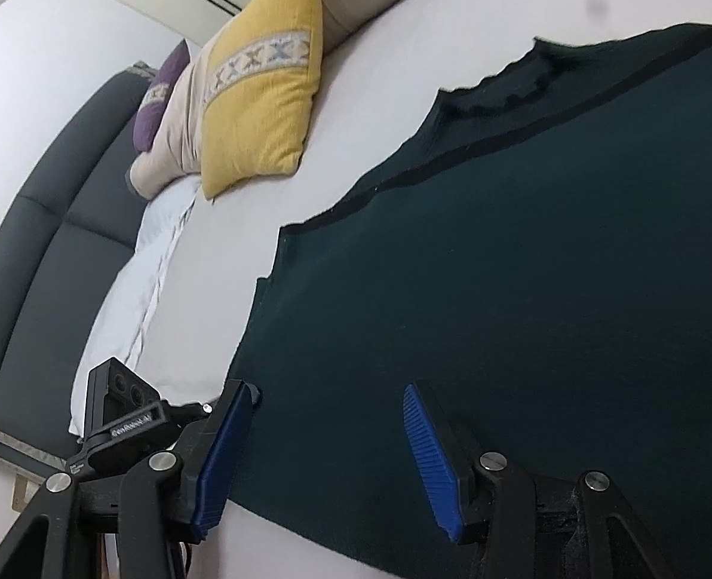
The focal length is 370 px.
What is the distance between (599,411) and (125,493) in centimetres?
15.7

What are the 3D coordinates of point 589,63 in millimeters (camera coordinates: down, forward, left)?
(-155, 184, -162)

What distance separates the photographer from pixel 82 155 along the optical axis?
1.307 metres

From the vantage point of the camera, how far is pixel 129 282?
3.352 ft

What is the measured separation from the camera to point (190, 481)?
68 millimetres

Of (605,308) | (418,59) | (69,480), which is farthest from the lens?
(418,59)

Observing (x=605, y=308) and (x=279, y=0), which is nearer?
(x=605, y=308)

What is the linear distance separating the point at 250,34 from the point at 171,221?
0.682m

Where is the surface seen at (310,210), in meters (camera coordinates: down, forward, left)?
(-0.084, 0.390, 0.048)

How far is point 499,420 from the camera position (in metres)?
0.147

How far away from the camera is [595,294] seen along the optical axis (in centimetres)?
13.9

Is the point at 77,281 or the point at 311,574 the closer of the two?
the point at 311,574

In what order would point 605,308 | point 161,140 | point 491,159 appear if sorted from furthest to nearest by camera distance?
point 161,140
point 491,159
point 605,308

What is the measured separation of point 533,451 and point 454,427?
6.3 centimetres

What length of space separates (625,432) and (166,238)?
3.649 ft

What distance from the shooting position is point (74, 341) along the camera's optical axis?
118.0cm

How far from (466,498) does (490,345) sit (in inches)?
4.19

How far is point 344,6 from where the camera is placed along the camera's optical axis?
19.39 inches

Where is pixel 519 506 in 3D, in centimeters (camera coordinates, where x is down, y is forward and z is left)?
(4.5, 6.3, -3.5)

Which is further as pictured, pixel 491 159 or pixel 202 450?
pixel 491 159

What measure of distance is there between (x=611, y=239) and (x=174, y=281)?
77.3 centimetres

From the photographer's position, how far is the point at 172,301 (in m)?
0.675

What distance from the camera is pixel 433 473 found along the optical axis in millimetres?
88
